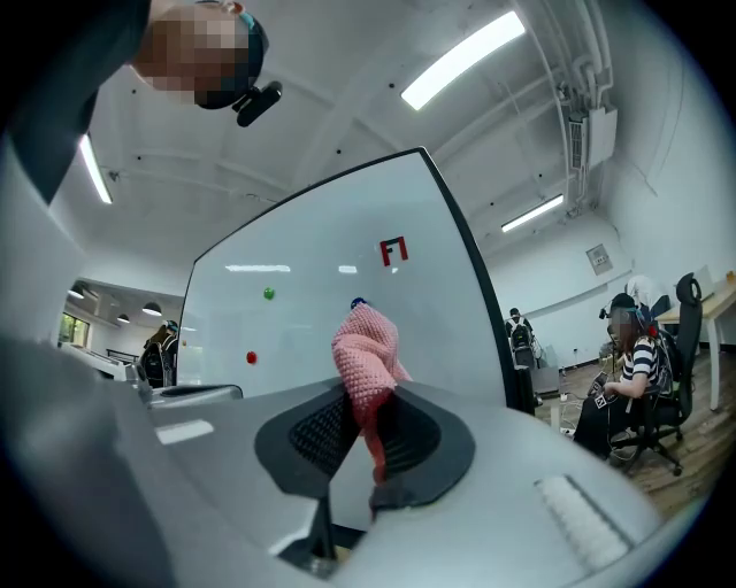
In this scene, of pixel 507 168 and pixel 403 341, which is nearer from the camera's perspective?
pixel 403 341

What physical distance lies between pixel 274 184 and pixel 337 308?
9.756 feet

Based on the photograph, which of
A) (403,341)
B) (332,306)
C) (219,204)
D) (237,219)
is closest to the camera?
(403,341)

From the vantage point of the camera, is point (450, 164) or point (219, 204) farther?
point (219, 204)

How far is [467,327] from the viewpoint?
0.812 ft

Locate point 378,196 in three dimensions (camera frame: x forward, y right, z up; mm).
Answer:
(392, 24, 228)

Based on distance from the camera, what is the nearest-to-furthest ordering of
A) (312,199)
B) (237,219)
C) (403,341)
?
(403,341) → (312,199) → (237,219)

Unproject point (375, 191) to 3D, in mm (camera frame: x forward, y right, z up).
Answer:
(403, 16, 250)

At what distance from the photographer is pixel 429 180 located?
14.16 inches

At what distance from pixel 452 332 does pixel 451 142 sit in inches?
99.69

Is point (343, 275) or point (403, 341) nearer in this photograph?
point (403, 341)

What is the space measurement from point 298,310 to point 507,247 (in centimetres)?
441.0

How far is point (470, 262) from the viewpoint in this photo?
275 mm

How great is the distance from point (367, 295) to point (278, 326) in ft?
0.72

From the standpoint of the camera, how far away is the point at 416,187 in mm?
364

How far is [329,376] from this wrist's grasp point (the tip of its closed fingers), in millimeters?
221

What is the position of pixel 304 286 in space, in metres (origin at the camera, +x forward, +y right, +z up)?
(0.376, -0.145, 0.009)

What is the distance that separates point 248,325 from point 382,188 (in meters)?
0.49

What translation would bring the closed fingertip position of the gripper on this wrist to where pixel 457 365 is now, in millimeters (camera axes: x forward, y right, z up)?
(130, 140, -61)

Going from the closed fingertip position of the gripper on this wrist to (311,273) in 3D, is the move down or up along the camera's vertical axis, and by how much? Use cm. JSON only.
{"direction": "up", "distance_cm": 9.1}

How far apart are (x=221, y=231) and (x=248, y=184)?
1240mm

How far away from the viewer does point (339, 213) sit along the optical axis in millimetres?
418

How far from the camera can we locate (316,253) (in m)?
0.40

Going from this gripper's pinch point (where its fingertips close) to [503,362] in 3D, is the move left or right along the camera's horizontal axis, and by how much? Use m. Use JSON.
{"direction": "right", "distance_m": 0.206}

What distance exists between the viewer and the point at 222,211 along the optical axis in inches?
97.91

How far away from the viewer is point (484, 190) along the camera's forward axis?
2280 mm

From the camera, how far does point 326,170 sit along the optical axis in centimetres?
222.1
